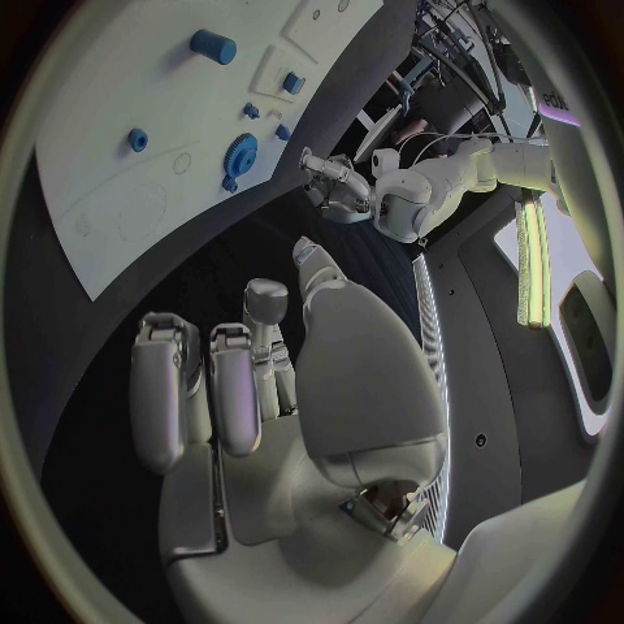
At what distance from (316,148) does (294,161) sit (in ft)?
0.389

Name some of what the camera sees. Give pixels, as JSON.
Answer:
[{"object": "board", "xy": [117, 117]}]

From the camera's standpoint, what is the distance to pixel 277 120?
0.223 m

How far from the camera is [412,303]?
1.772 meters

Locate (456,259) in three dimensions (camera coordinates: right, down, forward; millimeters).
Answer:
(1840, -519, 1645)

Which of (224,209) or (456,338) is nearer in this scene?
(224,209)

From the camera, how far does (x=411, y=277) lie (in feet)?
6.700

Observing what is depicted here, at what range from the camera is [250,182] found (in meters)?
0.308

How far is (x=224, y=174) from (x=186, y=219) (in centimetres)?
7.9

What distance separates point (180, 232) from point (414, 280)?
2.495 metres

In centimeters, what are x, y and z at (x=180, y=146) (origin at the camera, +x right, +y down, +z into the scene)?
(-13.0, -13.6, 12.0)

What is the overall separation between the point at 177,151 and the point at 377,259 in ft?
5.505

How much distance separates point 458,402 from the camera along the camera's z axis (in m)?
0.950

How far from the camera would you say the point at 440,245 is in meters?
2.033

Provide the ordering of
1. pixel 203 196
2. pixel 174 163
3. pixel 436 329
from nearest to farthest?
1. pixel 174 163
2. pixel 203 196
3. pixel 436 329

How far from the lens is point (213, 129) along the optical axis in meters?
0.142

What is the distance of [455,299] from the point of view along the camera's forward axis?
142.4 cm
